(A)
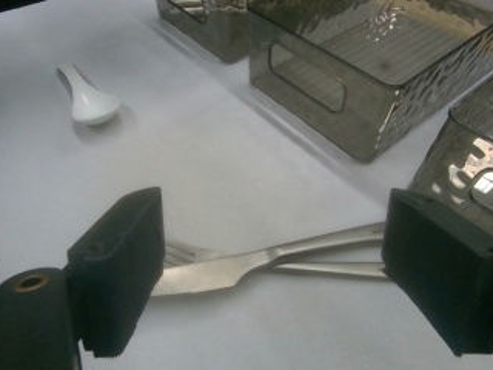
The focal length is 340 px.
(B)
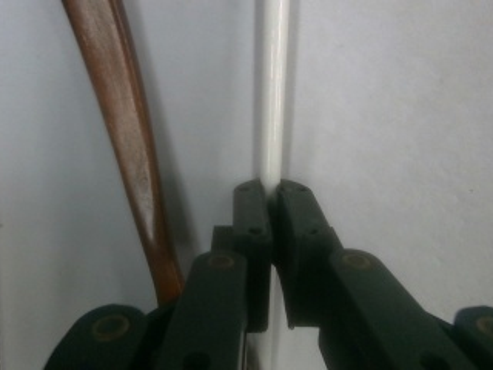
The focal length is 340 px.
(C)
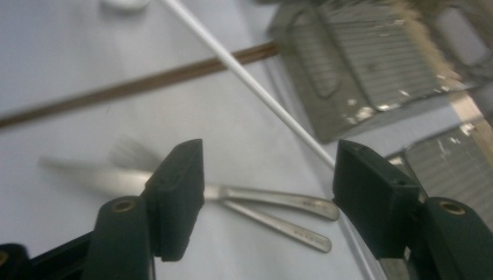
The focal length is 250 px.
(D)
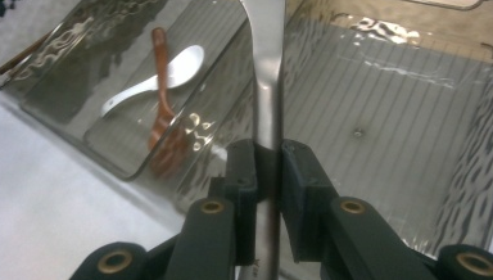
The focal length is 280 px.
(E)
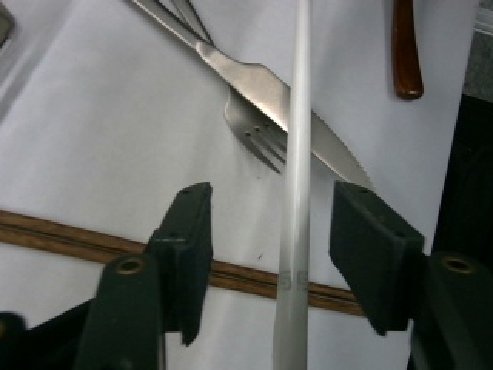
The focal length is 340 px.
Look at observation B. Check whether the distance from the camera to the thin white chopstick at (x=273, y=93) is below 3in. no
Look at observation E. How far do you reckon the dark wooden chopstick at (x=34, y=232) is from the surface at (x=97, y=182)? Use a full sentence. Measured point to point, the dark wooden chopstick at (x=34, y=232) and the surface at (x=97, y=182) are 1.5in apart.
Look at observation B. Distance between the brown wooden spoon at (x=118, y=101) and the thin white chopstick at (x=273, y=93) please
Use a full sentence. In the real scene, the brown wooden spoon at (x=118, y=101) and the thin white chopstick at (x=273, y=93) are separated by 1.8in, point to point.
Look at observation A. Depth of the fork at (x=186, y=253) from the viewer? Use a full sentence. Measured from the camera, the fork at (x=186, y=253) is 8.9in away.
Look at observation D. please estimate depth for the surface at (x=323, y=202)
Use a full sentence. In camera coordinates, the surface at (x=323, y=202) has a depth of 2.8in.
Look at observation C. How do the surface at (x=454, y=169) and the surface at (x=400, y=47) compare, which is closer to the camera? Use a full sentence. Out of the surface at (x=454, y=169) and the surface at (x=400, y=47), closest to the camera is the surface at (x=454, y=169).
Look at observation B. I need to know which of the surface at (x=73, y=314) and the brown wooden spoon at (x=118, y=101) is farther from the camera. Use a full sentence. Depth comparison of the surface at (x=73, y=314) and the brown wooden spoon at (x=118, y=101): the farther is the surface at (x=73, y=314).
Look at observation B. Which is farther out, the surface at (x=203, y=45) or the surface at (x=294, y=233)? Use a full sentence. Comparing the surface at (x=294, y=233) and the surface at (x=203, y=45), the more distant object is the surface at (x=203, y=45).
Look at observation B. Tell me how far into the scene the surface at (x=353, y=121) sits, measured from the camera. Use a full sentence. From the lens, the surface at (x=353, y=121) is about 4.0in away.
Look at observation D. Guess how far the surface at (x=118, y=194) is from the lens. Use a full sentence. The depth of the surface at (x=118, y=194) is 10.6in.
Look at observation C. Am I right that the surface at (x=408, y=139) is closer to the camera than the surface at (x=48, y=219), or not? no
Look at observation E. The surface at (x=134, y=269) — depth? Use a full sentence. The distance from the camera to the surface at (x=134, y=269) is 2.5in.
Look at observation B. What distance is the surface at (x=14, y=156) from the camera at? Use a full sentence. From the lens, the surface at (x=14, y=156) is about 4.2in away.
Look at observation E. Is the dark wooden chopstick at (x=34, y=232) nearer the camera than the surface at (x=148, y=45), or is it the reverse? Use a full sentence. Between the dark wooden chopstick at (x=34, y=232) and the surface at (x=148, y=45), the one that comes first in depth is the dark wooden chopstick at (x=34, y=232).
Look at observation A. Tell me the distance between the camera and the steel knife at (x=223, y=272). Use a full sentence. Seen from the camera, the steel knife at (x=223, y=272) lies at a depth of 8.1in.
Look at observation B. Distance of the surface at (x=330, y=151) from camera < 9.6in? yes
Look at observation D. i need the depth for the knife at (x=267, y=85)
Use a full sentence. Judging by eye, the knife at (x=267, y=85) is 3.3in from the camera.
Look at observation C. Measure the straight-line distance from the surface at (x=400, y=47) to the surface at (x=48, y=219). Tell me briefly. Straight-line distance, the surface at (x=400, y=47) to the surface at (x=48, y=219): 17.4in.
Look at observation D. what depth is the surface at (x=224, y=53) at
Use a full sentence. The depth at the surface at (x=224, y=53) is 8.5in.
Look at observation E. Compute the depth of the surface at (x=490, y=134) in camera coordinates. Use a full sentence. The surface at (x=490, y=134) lies at roughly 10.8in from the camera.
